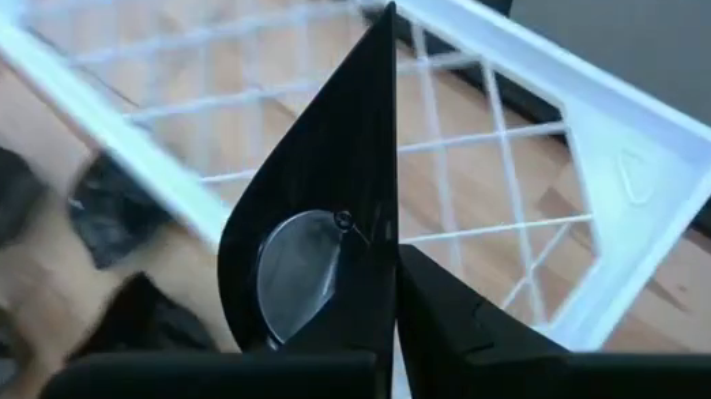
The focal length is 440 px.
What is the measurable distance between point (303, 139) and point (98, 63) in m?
0.359

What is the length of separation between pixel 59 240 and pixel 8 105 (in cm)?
14.3

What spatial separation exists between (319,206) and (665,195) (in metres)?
0.118

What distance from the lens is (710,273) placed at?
267mm

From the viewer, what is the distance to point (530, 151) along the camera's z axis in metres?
0.300

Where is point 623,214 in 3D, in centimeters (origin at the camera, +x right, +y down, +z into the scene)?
(9.1, 0.5, 15.1)

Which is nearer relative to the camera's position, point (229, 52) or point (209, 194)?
point (209, 194)

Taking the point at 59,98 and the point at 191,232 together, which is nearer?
the point at 59,98

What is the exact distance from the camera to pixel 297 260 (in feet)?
0.374

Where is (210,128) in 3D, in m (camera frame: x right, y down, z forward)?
(-0.115, -0.056, 0.348)

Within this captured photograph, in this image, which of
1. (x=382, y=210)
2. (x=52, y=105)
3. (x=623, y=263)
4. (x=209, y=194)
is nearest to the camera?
(x=382, y=210)

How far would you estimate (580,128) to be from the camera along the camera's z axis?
6.23 inches

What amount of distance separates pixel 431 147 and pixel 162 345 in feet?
0.769

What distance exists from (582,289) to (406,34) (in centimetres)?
24.0

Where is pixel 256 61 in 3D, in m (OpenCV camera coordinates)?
(-0.079, -0.111, 0.352)

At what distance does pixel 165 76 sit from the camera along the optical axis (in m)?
0.365

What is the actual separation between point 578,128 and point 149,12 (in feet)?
1.214

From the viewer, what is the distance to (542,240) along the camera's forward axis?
28.9cm

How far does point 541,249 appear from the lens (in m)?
0.288

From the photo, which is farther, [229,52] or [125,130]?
[229,52]

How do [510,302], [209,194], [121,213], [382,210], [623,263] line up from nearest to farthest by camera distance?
[382,210], [623,263], [209,194], [510,302], [121,213]

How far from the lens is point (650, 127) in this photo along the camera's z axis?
0.483 feet

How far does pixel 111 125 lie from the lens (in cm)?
19.2
